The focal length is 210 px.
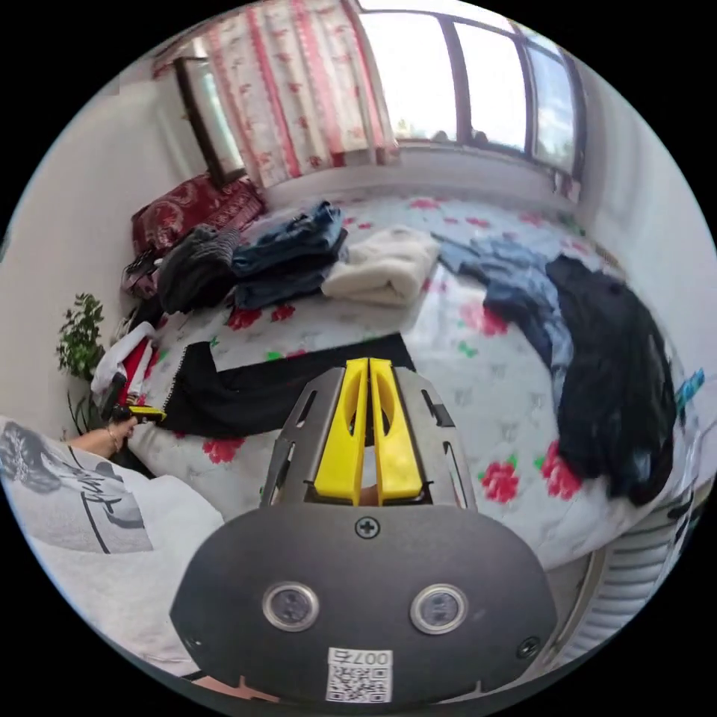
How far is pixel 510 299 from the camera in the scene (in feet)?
1.687

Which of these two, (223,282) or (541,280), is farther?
(223,282)

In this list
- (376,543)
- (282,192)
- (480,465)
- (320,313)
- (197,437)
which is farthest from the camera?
(282,192)

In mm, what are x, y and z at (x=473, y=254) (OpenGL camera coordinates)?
(465, 457, -722)

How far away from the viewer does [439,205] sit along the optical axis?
1120mm

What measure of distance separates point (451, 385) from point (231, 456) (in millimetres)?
550

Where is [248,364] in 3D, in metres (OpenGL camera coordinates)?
(-0.333, 0.001, -0.569)

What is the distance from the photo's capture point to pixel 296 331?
2.020 ft

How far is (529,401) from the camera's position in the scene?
1.333 feet

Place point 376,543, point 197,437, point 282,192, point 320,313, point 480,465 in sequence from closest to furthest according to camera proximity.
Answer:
point 376,543 < point 480,465 < point 197,437 < point 320,313 < point 282,192

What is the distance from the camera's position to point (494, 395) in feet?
1.407

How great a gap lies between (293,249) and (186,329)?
0.633m

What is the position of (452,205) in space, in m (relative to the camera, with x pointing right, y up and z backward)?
(0.649, 1.123, -1.132)

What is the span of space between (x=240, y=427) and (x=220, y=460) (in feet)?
0.332

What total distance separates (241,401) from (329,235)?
1.743ft

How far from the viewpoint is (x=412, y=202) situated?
3.839 feet

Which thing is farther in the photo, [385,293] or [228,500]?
[385,293]

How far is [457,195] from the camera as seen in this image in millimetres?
1250

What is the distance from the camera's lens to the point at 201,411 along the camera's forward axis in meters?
0.475

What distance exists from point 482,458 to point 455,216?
1306 mm

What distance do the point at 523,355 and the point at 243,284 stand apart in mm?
902

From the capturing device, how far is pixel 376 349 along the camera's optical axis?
21.07 inches
